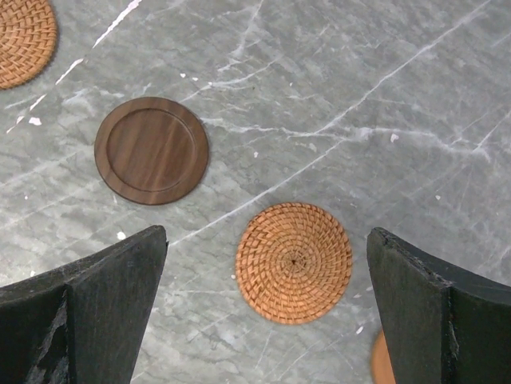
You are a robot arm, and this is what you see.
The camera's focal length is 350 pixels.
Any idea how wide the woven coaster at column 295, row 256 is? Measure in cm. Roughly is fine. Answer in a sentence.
That'd be about 11 centimetres.
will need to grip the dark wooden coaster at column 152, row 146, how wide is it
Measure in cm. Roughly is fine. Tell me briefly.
Approximately 9 centimetres.
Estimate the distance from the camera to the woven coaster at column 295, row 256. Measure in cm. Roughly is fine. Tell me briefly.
Approximately 31 centimetres.
